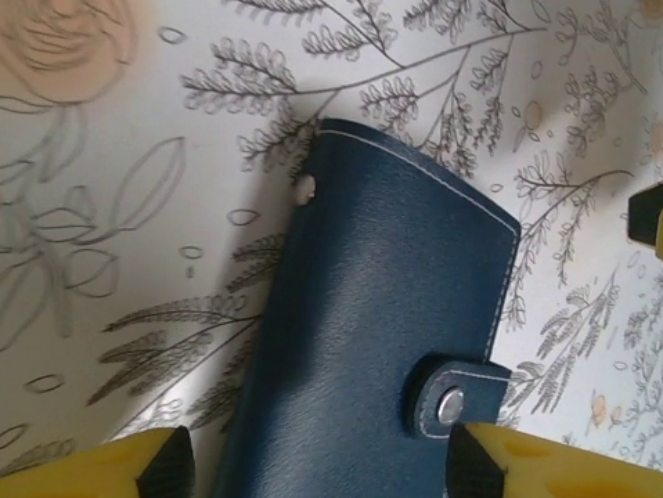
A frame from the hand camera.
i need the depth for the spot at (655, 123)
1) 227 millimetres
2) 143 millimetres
1)
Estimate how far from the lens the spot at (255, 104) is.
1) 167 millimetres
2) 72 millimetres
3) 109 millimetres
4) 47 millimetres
3)
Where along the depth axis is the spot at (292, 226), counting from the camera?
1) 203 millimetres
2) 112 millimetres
2)
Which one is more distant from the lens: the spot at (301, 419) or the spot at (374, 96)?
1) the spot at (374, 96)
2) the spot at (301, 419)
1)
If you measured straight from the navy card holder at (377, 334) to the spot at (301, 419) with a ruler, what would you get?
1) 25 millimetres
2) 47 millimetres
1)
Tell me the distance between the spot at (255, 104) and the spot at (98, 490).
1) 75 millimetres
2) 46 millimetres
1)
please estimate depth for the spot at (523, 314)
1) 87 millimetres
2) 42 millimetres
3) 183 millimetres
3)
